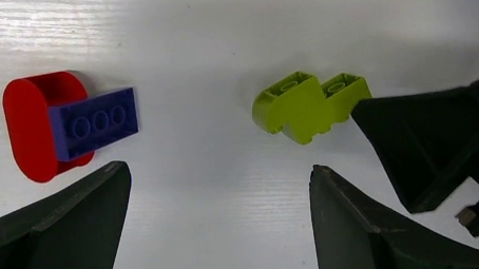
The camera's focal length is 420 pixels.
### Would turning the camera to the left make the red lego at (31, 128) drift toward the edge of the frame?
No

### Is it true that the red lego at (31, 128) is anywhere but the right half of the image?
Yes

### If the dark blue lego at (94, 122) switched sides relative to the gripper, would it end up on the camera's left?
No

